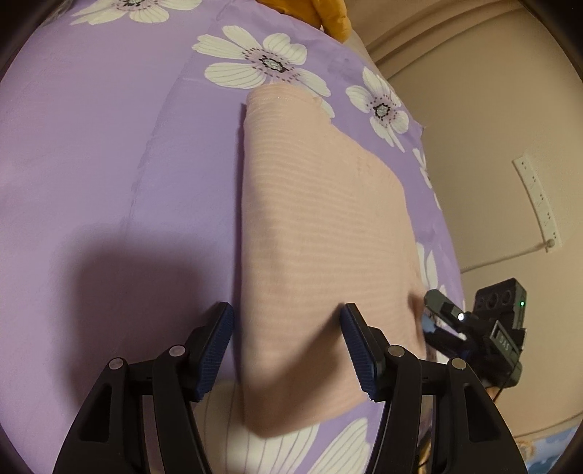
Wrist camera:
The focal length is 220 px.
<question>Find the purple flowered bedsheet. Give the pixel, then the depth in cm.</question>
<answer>(109,146), 9.2 cm</answer>
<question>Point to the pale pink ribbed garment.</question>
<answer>(321,233)</answer>
